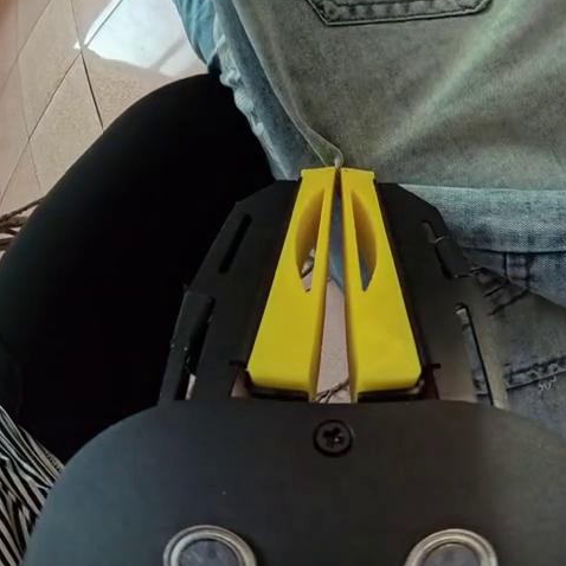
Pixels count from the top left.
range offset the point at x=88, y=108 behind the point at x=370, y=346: 1017mm
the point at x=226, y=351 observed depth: 73mm
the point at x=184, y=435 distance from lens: 56mm
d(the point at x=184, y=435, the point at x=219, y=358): 19mm
